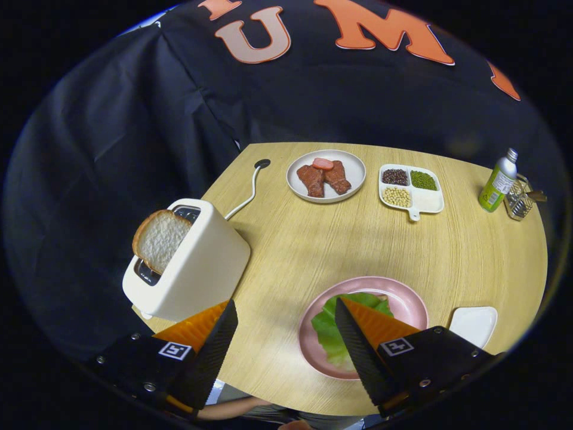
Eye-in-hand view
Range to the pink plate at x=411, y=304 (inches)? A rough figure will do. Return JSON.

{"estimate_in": 9}

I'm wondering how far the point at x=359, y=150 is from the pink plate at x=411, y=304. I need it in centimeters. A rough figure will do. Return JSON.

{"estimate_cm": 51}

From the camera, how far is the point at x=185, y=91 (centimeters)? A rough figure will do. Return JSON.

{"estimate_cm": 65}

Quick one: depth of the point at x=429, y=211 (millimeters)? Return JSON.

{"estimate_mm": 329}

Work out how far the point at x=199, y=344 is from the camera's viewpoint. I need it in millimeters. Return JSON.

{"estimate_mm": 71}

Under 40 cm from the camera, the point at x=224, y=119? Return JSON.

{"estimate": false}

